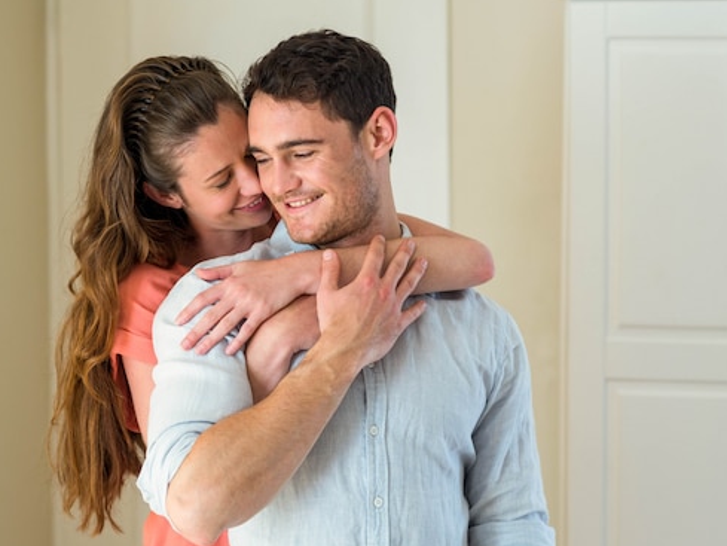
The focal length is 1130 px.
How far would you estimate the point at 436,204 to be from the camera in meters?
3.12

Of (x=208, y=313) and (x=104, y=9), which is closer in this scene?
(x=208, y=313)

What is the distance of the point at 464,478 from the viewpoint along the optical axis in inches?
58.1

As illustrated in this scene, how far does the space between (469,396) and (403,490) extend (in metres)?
0.15

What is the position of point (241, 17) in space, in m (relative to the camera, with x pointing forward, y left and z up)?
(3.12, 0.34, 0.71)

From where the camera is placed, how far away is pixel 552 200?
314 centimetres

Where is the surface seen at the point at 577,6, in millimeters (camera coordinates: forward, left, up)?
(2554, -486, 604)

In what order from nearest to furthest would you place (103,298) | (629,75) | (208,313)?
(208,313), (103,298), (629,75)

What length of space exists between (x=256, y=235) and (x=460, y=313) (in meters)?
0.44

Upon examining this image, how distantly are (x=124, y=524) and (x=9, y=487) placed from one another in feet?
1.46

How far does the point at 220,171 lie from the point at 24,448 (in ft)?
5.35

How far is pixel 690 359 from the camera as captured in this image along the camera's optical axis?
8.44 feet

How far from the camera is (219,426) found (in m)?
1.23

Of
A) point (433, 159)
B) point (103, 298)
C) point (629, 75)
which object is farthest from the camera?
point (433, 159)

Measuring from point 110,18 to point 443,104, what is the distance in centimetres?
96

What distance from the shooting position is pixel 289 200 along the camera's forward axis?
1.40 meters

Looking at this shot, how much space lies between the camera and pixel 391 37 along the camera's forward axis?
10.1 ft

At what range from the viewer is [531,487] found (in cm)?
147

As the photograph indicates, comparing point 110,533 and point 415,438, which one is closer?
point 415,438

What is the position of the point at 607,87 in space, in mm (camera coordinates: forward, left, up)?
(2569, -557, 425)

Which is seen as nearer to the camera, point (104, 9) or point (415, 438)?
point (415, 438)

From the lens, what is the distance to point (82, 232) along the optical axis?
5.31 ft

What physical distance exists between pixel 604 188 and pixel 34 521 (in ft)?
5.73
